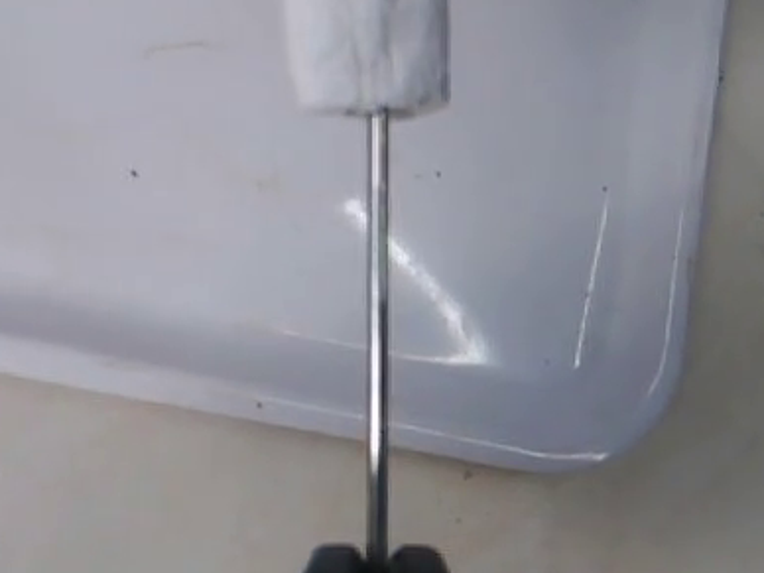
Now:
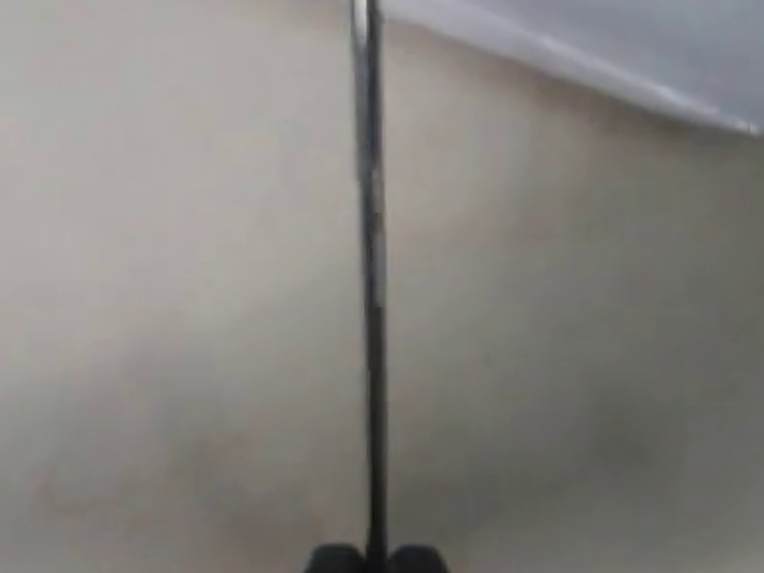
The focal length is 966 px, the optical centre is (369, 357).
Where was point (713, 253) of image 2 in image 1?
[565, 559]
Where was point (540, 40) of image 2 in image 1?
[408, 434]
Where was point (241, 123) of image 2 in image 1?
[209, 511]
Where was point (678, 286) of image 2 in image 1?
out of view
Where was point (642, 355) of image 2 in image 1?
out of view
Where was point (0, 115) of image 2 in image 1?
[47, 530]
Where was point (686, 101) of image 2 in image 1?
[518, 460]
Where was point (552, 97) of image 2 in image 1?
[427, 464]
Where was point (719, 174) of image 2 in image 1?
[560, 501]
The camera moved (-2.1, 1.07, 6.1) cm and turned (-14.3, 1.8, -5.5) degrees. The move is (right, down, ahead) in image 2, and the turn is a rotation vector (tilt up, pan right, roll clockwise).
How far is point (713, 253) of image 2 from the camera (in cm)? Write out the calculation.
Match in image 1: (565, 559)
Lens distortion: small
Without the rotation = (565, 559) rotated by (14.3, -1.8, 5.5) degrees = (521, 331)
Shift in x = 521 - 713 = -192 px
Pixels from centre = 521 - 369 = 152 px
Depth = (focal length × move right - pixels from centre × move ahead) / shift = (966 × (-2.1) - 152 × 6.1) / (-192) = (-2028.6 - 927.2) / (-192) = -2955.8 / (-192) = 15.4 cm
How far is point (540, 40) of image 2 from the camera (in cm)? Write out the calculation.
Match in image 1: (408, 434)
Lens distortion: small
Without the rotation = (408, 434) rotated by (14.3, -1.8, 5.5) degrees = (382, 194)
Shift in x = 382 - 540 = -158 px
Pixels from centre = 382 - 369 = 13 px
Depth = (focal length × move right - pixels from centre × move ahead) / shift = (966 × (-2.1) - 13 × 6.1) / (-158) = (-2028.6 - 79.3) / (-158) = -2107.9 / (-158) = 13.3 cm
